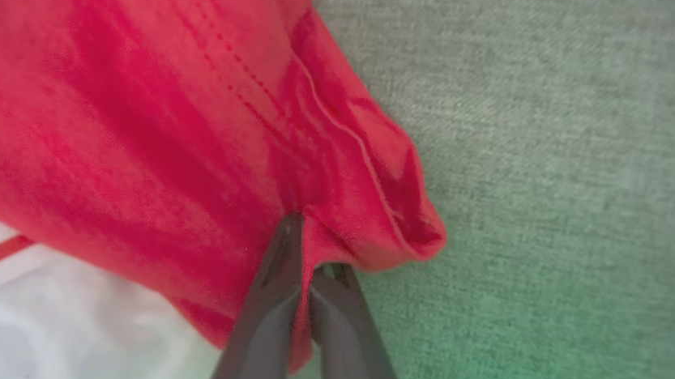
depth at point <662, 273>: 8.2 centimeters.
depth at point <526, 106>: 8.0 centimeters.
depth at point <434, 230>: 8.4 centimeters.
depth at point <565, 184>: 8.2 centimeters.
